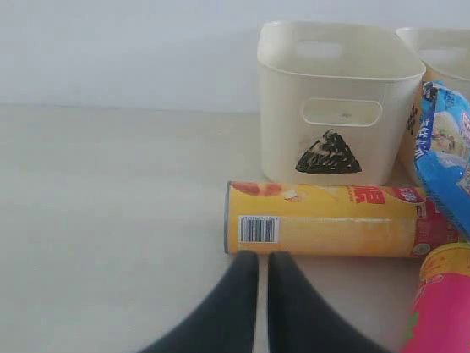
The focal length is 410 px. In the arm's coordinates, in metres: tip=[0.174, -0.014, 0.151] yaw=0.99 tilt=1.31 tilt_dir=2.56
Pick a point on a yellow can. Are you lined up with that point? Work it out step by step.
Yellow can: at (330, 223)
Where the gripper would land if lowered vertically: below the image
Offset right in the image ~ 0.053 m
Offset up in the image ~ 0.178 m
Image right, in the arm's axes = (cos(yaw), sin(yaw)) = (cos(0.99), sin(0.99)) = (0.549, 0.836)
Image up, in the arm's axes = (-sin(yaw), cos(yaw)) = (-0.836, 0.549)
Move = offset right * image right + offset up * image up = 0.053 * (0.549, 0.836) + 0.178 * (-0.836, 0.549) = (-0.120, 0.142) m
Target = tip + move = (0.174, -0.014) + (-0.120, 0.142) = (0.054, 0.128) m
Length of the move = sqrt((-0.120)**2 + 0.142**2) = 0.186 m
Lined up (within 0.02 m)? 0.186 >= 0.02, so no
